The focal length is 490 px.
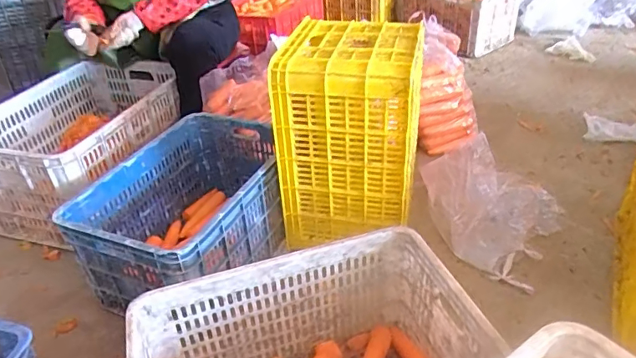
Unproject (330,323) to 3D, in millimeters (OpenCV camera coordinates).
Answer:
(26, 298, 1006)

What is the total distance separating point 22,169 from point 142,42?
55.6 centimetres

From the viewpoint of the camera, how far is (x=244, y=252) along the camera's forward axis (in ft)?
3.88

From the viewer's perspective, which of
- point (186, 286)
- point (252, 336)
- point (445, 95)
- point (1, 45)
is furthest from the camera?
point (1, 45)

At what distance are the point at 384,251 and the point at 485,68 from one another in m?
1.68

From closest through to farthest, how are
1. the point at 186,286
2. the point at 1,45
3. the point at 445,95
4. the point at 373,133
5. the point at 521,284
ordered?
the point at 186,286 < the point at 373,133 < the point at 521,284 < the point at 445,95 < the point at 1,45

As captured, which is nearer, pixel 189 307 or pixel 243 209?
pixel 189 307

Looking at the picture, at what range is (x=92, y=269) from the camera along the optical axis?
110.7 cm

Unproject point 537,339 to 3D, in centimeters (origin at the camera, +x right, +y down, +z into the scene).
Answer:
(29.9, 21.8, 66.2)

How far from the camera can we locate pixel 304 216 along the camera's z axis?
1243 millimetres

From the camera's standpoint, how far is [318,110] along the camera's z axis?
105.9 cm

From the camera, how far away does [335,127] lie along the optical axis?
3.500ft

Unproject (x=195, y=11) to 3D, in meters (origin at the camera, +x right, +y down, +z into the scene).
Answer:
(-0.398, -0.544, 1.591)

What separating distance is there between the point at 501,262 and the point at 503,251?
0.03 meters

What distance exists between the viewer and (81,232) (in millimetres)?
1020

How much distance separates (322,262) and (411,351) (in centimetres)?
28.3

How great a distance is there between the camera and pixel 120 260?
3.337 ft

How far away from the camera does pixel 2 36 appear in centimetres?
205.0

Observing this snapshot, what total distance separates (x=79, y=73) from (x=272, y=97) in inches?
39.58

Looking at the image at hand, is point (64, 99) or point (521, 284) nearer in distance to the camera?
point (521, 284)

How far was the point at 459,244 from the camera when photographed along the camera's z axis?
1291 millimetres

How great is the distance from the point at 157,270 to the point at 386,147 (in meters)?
0.55

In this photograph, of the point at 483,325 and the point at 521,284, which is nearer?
the point at 483,325
